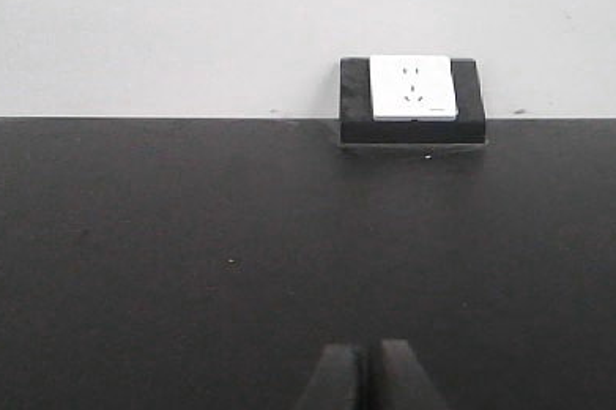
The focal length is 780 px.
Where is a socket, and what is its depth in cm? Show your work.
Pixel: (411, 85)
Opposite edges: (371, 88), (452, 88)
Size in pixels = 452 - 371 = 81 px
Real size ≈ 8.3 cm
Depth = focal length · real size / size in pixels = 780 · 8.3 / 81 = 79.9 cm
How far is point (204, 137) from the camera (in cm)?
76.9
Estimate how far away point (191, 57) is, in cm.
81.5
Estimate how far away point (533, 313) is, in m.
0.47
